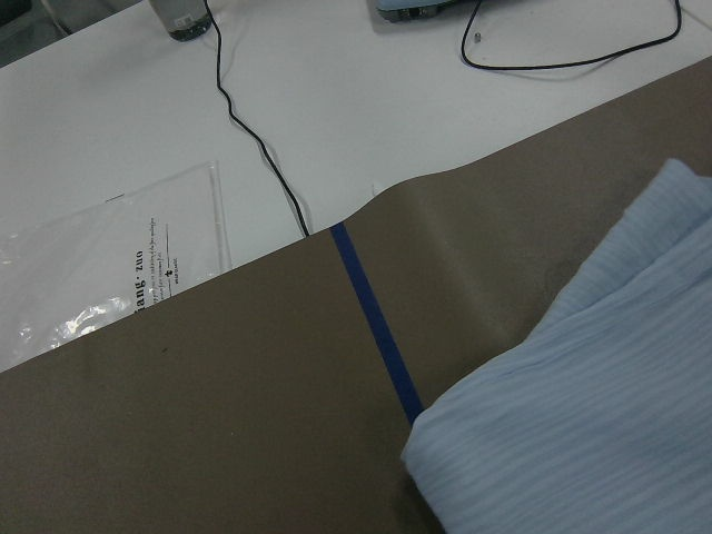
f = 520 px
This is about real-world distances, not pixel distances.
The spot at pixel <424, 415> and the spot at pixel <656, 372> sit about 11.2 centimeters from each other.
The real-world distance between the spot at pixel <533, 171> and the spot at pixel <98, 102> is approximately 62.4 centimeters.
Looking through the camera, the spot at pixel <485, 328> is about 28.8 centimeters away.
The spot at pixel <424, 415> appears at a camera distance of 25.5 centimeters.
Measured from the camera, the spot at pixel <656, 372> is 24.5 centimeters away.
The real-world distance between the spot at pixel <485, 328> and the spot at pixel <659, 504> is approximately 11.2 centimeters.
